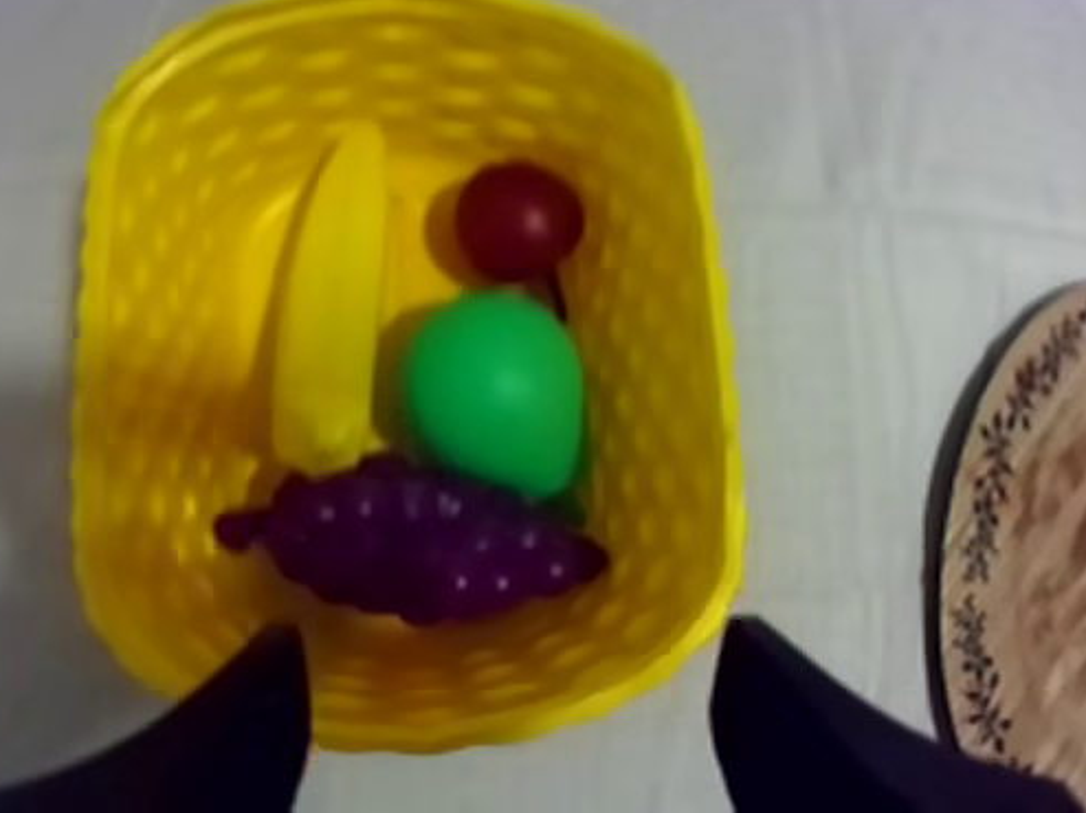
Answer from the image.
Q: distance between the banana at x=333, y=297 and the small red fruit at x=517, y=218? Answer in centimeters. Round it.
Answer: The Euclidean distance from the banana at x=333, y=297 to the small red fruit at x=517, y=218 measures 7 centimeters.
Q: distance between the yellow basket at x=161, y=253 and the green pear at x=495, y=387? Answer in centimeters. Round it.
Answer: The Euclidean distance from the yellow basket at x=161, y=253 to the green pear at x=495, y=387 measures 12 centimeters.
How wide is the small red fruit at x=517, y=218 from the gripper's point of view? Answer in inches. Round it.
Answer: Measured across, the small red fruit at x=517, y=218 comes to 2 inches.
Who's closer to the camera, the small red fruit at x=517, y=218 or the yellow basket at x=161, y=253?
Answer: Between the small red fruit at x=517, y=218 and the yellow basket at x=161, y=253, the one that comes first in depth is the yellow basket.
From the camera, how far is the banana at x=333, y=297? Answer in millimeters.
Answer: Relative to the camera, the banana at x=333, y=297 sits at a depth of 304 millimeters.
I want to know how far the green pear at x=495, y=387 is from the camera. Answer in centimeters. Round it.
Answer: Along the camera's viewing axis, the green pear at x=495, y=387 is 28 centimeters out.
